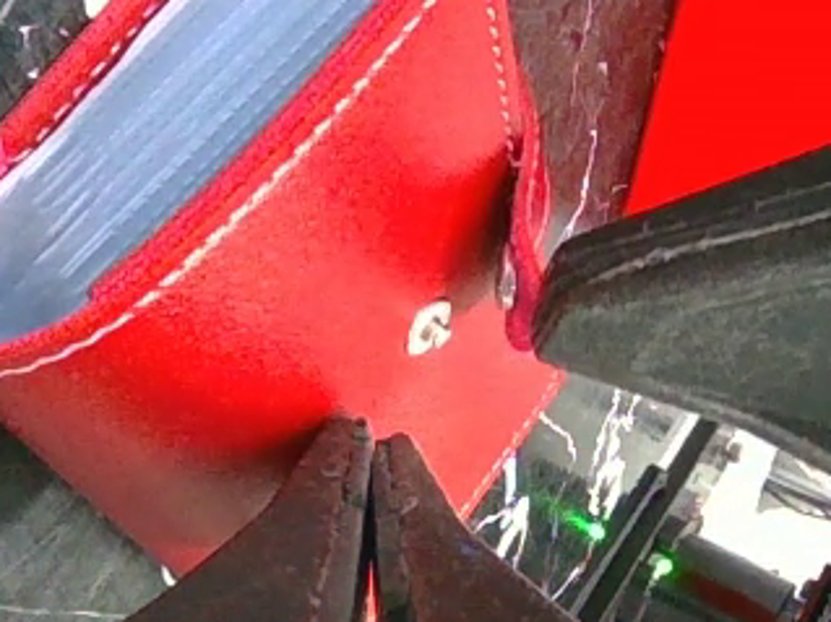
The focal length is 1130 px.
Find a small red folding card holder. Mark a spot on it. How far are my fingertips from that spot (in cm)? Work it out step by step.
Where the fingertips would meet: at (365, 447), depth ≈ 14.9 cm
Small red folding card holder: at (324, 300), depth ≈ 12.6 cm
Ahead = object depth - fingertip depth = 12.6 - 14.9 = -2.3 cm
Right of the fingertips ≈ -0.4 cm
Down from the fingertips ≈ -1.9 cm
Distance = √(ahead² + right² + down²) = √((-2.3)² + (-0.4)² + (-1.9)²) = 3.0 cm
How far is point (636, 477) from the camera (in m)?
0.454
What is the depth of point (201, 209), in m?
0.104
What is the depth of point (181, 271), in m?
0.103
